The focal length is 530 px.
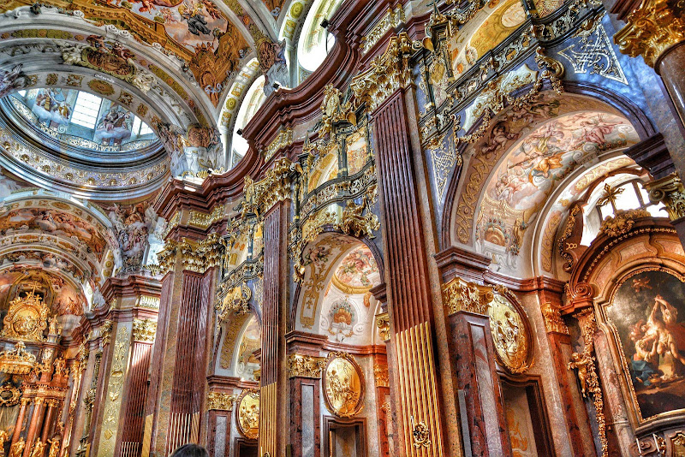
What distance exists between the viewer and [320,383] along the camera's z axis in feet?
31.4

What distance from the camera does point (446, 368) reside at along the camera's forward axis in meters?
6.01

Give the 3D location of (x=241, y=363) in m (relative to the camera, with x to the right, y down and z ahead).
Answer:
(-2.33, 3.12, 12.34)

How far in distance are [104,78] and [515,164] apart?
41.8 ft

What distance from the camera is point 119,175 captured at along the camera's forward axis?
21000mm

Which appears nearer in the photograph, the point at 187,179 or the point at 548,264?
the point at 548,264

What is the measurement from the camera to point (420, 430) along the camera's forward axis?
596cm

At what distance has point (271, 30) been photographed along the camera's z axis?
41.3 ft

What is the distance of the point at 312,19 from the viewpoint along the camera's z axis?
12.1 meters

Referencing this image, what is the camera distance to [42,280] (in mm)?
26781

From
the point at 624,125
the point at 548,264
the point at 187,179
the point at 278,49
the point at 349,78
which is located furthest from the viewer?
the point at 187,179

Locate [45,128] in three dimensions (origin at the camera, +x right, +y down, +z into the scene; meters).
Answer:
(-11.26, -3.79, 20.25)

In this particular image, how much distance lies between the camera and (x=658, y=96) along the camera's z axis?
4598mm

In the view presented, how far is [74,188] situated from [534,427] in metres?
18.7

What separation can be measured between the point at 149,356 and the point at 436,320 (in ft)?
45.6

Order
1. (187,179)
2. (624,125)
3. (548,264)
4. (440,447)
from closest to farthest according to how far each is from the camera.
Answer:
1. (440,447)
2. (624,125)
3. (548,264)
4. (187,179)

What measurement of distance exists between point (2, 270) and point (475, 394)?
25487 millimetres

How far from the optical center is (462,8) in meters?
7.36

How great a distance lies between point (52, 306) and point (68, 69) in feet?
54.5

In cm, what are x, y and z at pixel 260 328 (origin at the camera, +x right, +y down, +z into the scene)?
(-161, 197, 1051)

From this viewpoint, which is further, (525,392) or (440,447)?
(525,392)

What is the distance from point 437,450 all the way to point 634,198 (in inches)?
182

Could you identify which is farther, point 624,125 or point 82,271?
point 82,271
